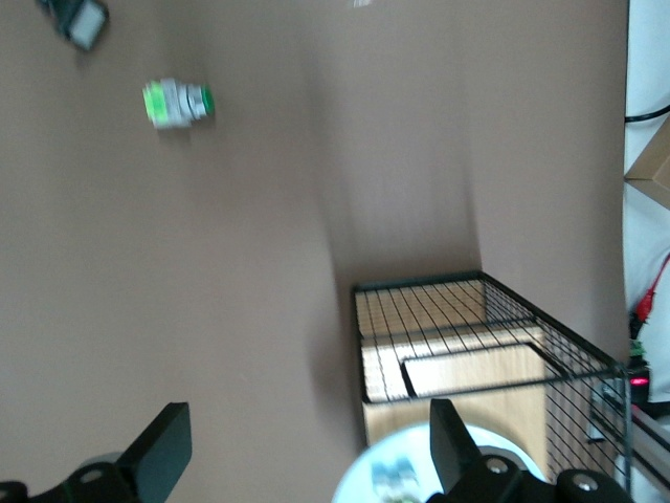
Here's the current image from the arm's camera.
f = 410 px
With image rows numbered from the top starting at zero, is the row number of the button at <396, 478> smaller than that of the green-and-white switch?
No.
If this photo were mirrored left-to-right, would the green-and-white switch then appear to the right of the button at <396, 478>?
Yes.
Scanning this photo from bottom to top, which do you reach first, the green-and-white switch or the button at <396, 478>?
The button.
To centre the green-and-white switch in the shot, which way should the camera pan, right or left?
Left.
Are both of these false from the camera's view: 'the button at <396, 478> is left of the gripper' and 'the gripper is right of the button at <396, 478>'?
Yes.
